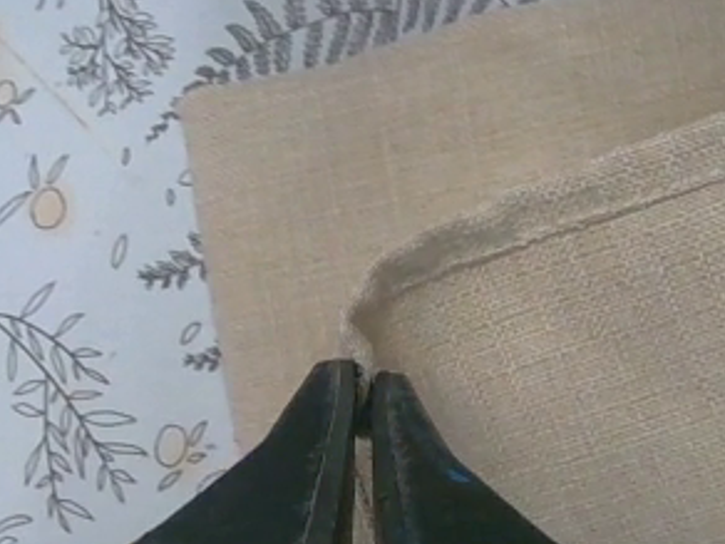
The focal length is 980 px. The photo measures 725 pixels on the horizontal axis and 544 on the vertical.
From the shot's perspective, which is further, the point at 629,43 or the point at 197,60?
the point at 197,60

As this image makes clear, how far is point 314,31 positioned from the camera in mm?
192

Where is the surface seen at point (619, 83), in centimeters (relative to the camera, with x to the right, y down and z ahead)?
(4.4, -3.3, 16.8)

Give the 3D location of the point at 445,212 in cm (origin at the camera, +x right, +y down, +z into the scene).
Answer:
(1.5, -1.1, 17.4)

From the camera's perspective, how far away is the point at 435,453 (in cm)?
10.4

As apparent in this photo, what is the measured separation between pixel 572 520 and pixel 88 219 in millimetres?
111

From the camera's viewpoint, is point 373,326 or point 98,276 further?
point 98,276

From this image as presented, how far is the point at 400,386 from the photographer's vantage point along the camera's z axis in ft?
0.431

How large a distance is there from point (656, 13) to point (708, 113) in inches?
0.77

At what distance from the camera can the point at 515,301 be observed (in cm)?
16.6

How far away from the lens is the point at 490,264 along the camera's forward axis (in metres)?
0.168

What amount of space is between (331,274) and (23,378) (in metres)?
0.069

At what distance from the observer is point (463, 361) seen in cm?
16.8

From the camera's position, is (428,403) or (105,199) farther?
(105,199)

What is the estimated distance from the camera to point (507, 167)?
0.562ft

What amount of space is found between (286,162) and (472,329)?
0.048 m

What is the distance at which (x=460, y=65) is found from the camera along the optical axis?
0.572 ft

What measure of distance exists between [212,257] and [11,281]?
0.151ft

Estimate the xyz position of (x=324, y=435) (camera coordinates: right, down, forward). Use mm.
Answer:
(-4, 18, 110)

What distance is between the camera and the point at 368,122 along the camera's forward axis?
0.179 metres

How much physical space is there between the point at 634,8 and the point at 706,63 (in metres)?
0.016
